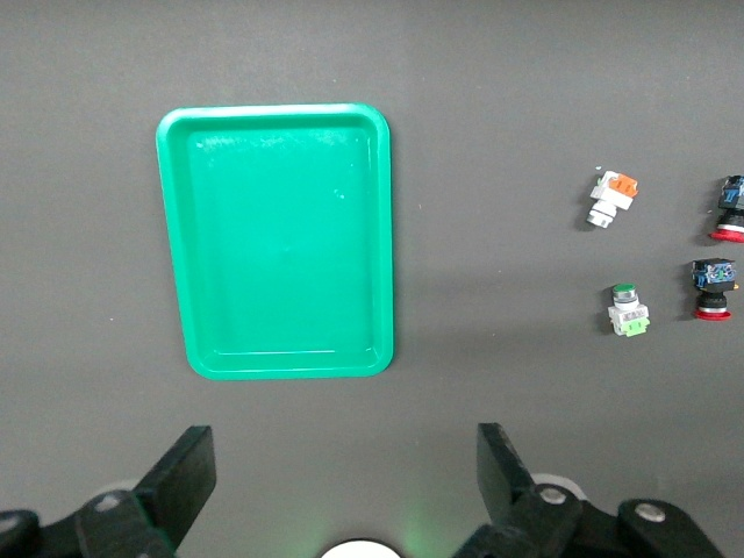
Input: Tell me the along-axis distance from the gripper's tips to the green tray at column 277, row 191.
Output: 0.397 metres in the pointing direction.
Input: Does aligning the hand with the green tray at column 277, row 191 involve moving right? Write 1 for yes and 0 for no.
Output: 0
